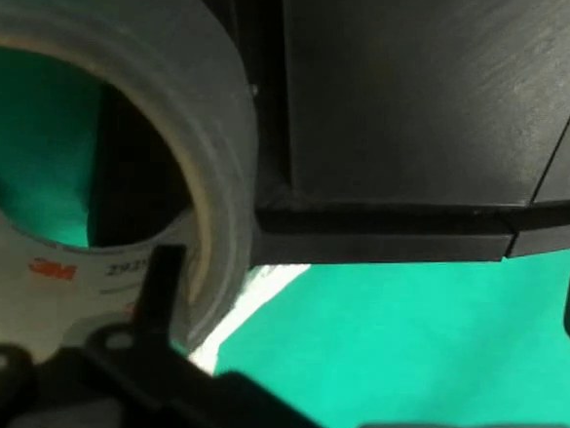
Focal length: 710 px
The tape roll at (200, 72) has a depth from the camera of 13.4 centimeters.
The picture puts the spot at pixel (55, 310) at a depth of 18.7 centimeters.
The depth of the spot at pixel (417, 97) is 21.0 centimeters.
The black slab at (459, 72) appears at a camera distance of 21.0 centimeters.
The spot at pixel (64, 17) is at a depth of 11.7 centimeters.
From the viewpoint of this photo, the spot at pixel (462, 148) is 22.8 centimeters away.
